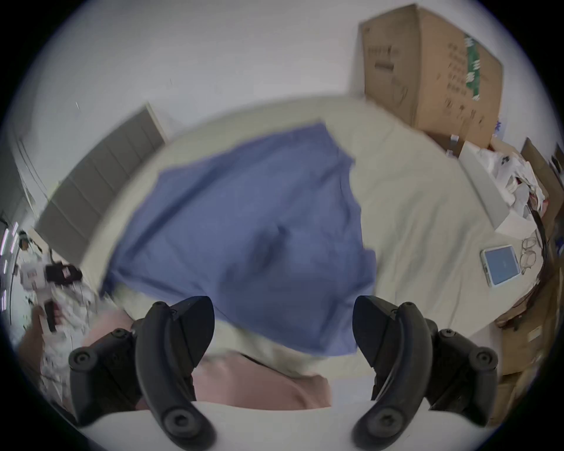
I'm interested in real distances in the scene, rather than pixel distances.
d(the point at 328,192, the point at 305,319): 215 mm.
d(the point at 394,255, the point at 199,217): 358 mm.
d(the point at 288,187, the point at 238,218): 112 mm.
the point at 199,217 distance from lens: 320 mm.
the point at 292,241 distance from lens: 246 mm.
